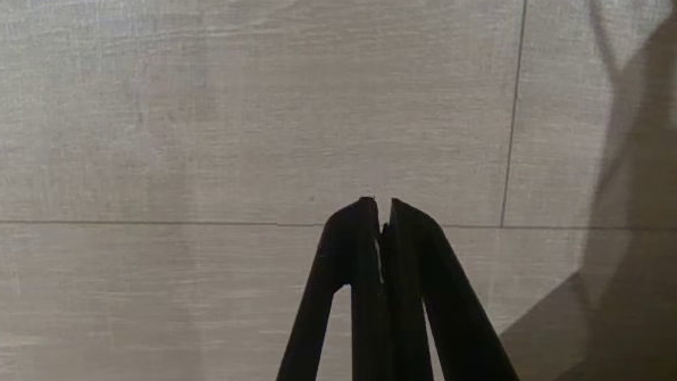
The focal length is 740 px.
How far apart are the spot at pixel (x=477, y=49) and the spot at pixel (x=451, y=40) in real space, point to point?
1.6 cm
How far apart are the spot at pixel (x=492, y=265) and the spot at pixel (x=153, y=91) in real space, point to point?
23.0 cm
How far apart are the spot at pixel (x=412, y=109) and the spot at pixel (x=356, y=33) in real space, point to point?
5.4 cm
